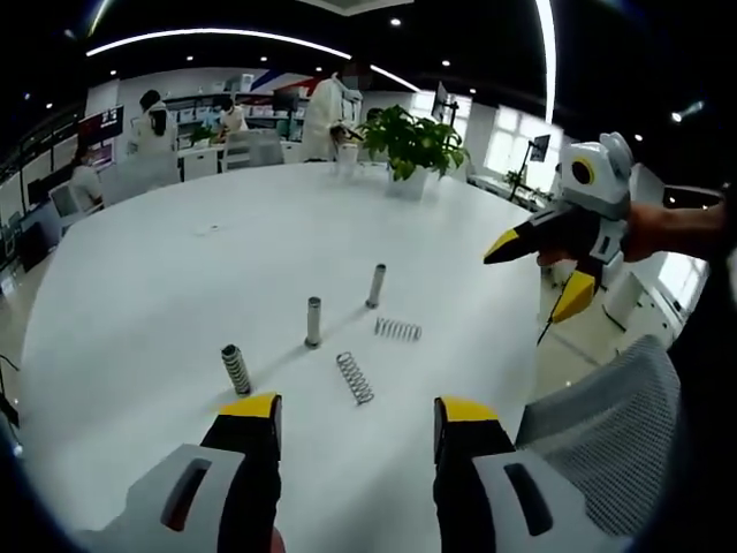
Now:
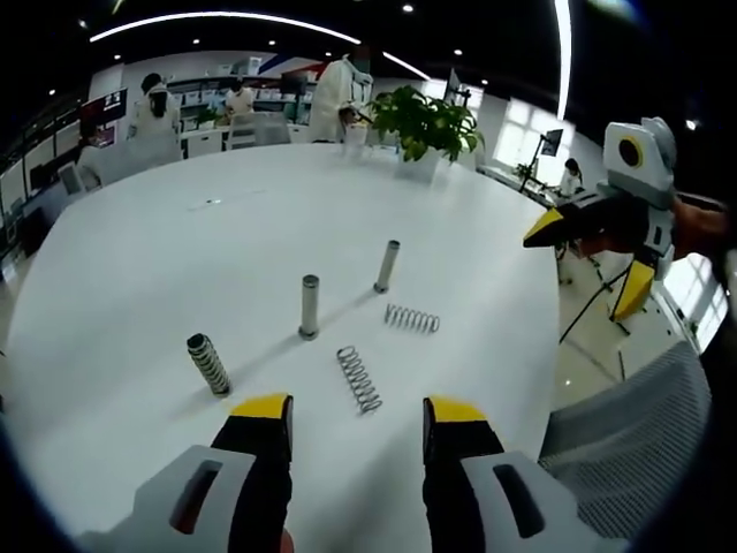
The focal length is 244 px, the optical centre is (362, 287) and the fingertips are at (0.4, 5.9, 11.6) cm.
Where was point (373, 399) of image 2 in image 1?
[367, 393]
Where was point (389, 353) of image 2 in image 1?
[381, 357]
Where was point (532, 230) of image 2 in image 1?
[491, 249]
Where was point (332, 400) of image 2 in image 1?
[333, 396]
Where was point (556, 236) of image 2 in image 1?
[514, 252]
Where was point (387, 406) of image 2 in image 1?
[378, 398]
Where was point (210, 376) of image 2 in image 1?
[236, 378]
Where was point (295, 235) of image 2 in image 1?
[295, 259]
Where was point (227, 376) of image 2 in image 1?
[249, 379]
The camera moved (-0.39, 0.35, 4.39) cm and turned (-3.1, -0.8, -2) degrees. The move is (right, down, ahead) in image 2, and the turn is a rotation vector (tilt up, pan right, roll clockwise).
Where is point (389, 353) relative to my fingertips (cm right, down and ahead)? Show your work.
In image 1: (381, 357)
Lens distortion: small
Corrected for the turn = (381, 357) rotated by (3.1, 0.8, 2) degrees = (382, 344)
Disparity in y = 344 - 353 = -9 px, too small to triangulate
Depth by eye ≈ 20.1 cm
Right of the camera = (x - centre x) · depth / focal length = (389 - 362) · 20.1 / 244 = 2.2 cm
Down from the camera = (y - centre y) · depth / focal length = (353 - 287) · 20.1 / 244 = 5.4 cm
Offset = (right, down, depth) - fingertips = (2.2, 5.4, 20.1) - (0.4, 5.9, 11.6) = (1.8, -0.5, 8.5) cm
Is that point where the fingertips would close? no
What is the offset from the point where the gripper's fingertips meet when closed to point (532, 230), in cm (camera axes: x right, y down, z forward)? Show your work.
In image 1: (491, 249)
Lens distortion: too large to triangulate
Depth by eye ≈ 17.0 cm
Right of the camera ≈ 14.7 cm
Down from the camera ≈ -4.9 cm
Offset = (right, down, depth) - fingertips = (14.7, -4.9, 17.0) - (0.4, 5.9, 11.6) = (14.3, -10.8, 5.4) cm
Is that point where the fingertips would close? no
